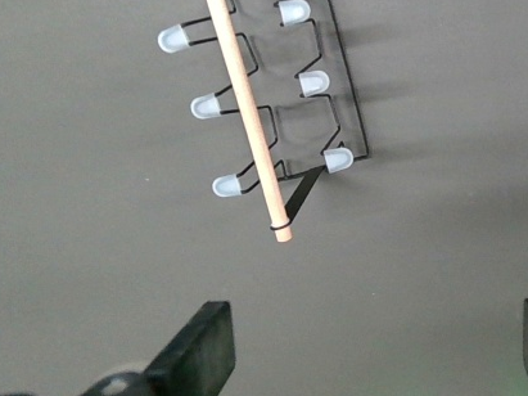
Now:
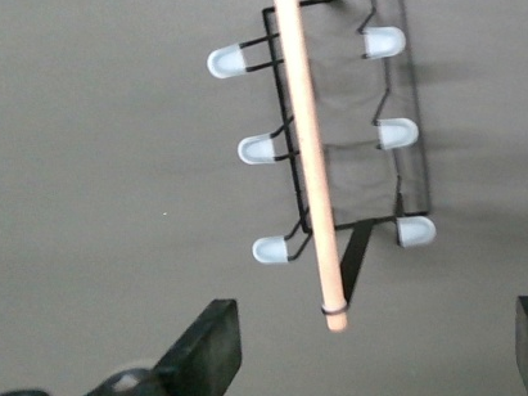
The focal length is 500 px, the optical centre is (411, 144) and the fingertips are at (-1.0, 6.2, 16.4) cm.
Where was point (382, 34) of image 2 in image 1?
[290, 5]
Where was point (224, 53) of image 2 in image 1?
[170, 32]
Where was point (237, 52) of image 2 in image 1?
[180, 30]
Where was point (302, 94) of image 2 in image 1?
[230, 58]
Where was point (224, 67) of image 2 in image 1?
[171, 43]
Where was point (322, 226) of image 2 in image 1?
[262, 160]
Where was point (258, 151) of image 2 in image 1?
[207, 107]
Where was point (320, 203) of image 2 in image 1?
[258, 142]
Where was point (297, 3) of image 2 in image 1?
out of view
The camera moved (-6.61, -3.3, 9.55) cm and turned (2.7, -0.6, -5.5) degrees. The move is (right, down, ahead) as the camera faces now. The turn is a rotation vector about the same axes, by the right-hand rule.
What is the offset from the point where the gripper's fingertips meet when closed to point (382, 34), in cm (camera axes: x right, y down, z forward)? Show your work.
In image 1: (290, 5)
Lens distortion: small
With the camera's turn undone = (290, 5) rotated by (-2.7, 0.6, 5.5) degrees = (310, 20)
Parallax in x = 310 - 382 = -72 px
Pixels from centre = 310 - 411 = -101 px
Depth = (focal length · move right - pixels from centre · move ahead) / parallax = (500 · (-6.61) - (-101) · 9.55) / (-72) = (-3305 - (-964.55)) / (-72) = -2340.45 / (-72) = 32.5 cm
Right of the camera = (x - centre x) · depth / focal length = (382 - 411) · 32.5 / 500 = -1.9 cm
Down from the camera = (y - centre y) · depth / focal length = (34 - 144) · 32.5 / 500 = -7.2 cm
From the fingertips = (right, down, depth) - fingertips = (-1.9, -7.2, 32.5) - (-1.0, 6.2, 16.4) = (-0.9, -13.4, 16.1) cm
If I closed now, would that point be between the fingertips? no
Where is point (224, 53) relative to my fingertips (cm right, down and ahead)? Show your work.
In image 1: (170, 32)
Lens distortion: small
With the camera's turn undone = (170, 32) rotated by (-2.7, 0.6, 5.5) degrees = (189, 35)
Parallax in x = 189 - 224 = -35 px
Pixels from centre = 189 - 411 = -222 px
Depth = (focal length · move right - pixels from centre · move ahead) / parallax = (500 · (-6.61) - (-222) · 9.55) / (-35) = (-3305 - (-2120.1)) / (-35) = -1184.9 / (-35) = 33.9 cm
Right of the camera = (x - centre x) · depth / focal length = (224 - 411) · 33.9 / 500 = -12.7 cm
Down from the camera = (y - centre y) · depth / focal length = (53 - 144) · 33.9 / 500 = -6.2 cm
From the fingertips = (right, down, depth) - fingertips = (-12.7, -6.2, 33.9) - (-1.0, 6.2, 16.4) = (-11.7, -12.4, 17.5) cm
If I closed now, would that point be between the fingertips? no
